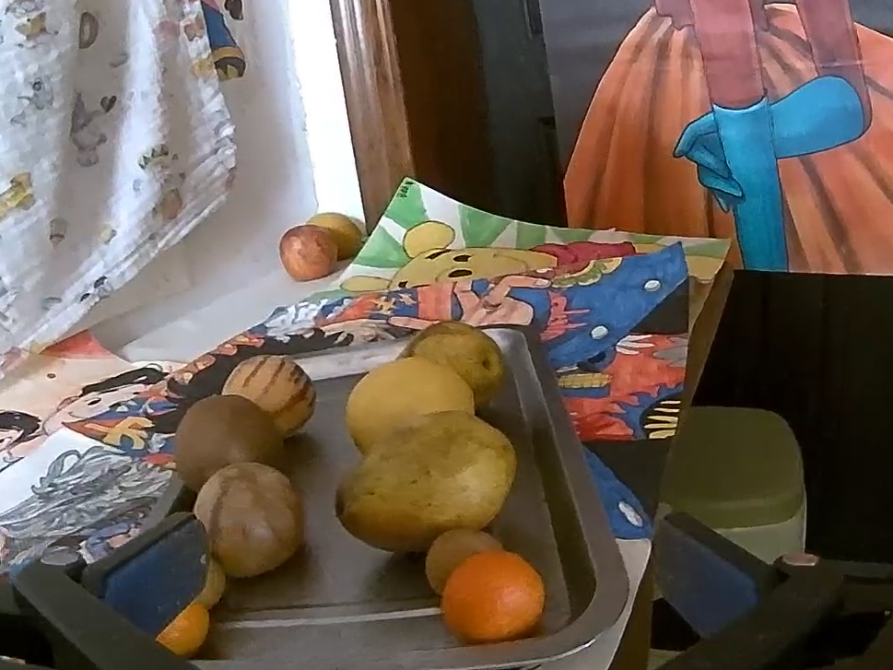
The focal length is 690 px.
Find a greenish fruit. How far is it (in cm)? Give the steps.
Position in the image: (455, 357)
Edges: (424, 330), (501, 383)
Apparent size = √((501 − 424)² + (383 − 330)²) = 93 px
True size ≈ 5.0 cm
Depth = focal length × true size / apparent size = 690 × 5.0 / 93 = 37.1 cm
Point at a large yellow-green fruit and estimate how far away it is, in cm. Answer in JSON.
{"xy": [428, 481], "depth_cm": 25.1}
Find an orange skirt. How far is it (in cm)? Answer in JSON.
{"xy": [782, 88], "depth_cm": 72.1}
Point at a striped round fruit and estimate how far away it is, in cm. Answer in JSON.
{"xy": [248, 518], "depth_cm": 26.7}
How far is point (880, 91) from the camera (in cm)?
65.9
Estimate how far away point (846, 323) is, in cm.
79.0
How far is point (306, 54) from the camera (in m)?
0.77
